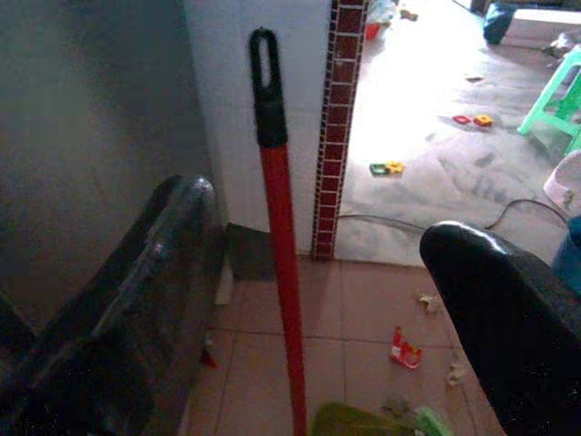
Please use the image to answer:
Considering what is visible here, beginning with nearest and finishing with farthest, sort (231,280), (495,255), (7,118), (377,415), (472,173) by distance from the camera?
(495,255)
(7,118)
(377,415)
(231,280)
(472,173)

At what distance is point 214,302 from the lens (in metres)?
0.972

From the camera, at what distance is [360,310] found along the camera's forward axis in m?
1.042

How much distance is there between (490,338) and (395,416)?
89.4 cm

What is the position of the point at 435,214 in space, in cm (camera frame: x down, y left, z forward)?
(-0.8, -52.5, 135.6)

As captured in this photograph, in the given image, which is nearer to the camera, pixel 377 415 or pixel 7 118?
pixel 7 118

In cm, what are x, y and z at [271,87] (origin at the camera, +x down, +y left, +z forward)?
(-8.3, 1.4, 23.7)

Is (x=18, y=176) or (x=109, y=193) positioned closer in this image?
(x=18, y=176)

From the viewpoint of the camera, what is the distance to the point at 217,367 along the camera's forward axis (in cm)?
91.4

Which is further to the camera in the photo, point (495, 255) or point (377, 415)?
point (377, 415)

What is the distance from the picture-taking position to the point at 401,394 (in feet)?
2.866

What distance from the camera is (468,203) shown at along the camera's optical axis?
1.409 metres

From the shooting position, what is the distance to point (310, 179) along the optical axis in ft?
3.272

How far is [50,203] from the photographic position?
362 mm

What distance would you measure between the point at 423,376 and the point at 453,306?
940mm

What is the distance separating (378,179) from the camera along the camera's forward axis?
1.505 meters

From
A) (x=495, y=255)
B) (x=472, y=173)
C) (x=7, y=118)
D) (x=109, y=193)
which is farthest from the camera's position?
(x=472, y=173)

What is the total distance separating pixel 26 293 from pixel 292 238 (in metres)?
0.253

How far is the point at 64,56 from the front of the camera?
372 mm

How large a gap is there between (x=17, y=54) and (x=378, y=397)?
904mm

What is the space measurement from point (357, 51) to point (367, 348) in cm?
71.9

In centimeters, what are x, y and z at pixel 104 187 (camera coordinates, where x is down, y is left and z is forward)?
(-3.7, 23.3, 45.4)
